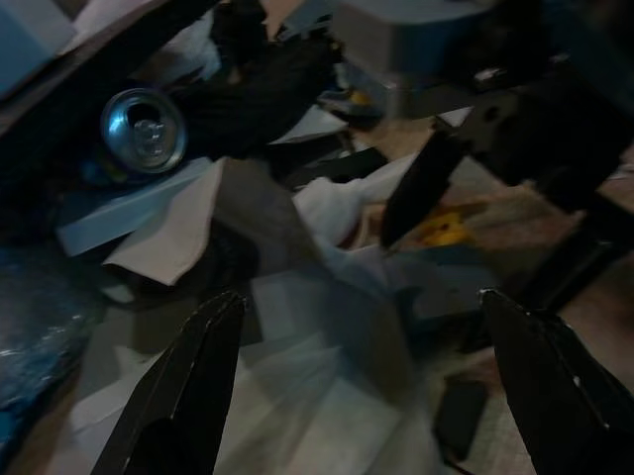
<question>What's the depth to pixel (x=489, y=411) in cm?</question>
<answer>18.9 centimeters, roughly.</answer>
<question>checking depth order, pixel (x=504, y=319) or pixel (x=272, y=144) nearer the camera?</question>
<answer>Pixel (x=504, y=319).</answer>
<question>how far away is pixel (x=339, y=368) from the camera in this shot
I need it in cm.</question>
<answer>Its depth is about 20.0 centimeters.</answer>
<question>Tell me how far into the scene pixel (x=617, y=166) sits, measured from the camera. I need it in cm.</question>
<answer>Depth: 14.2 centimeters.</answer>
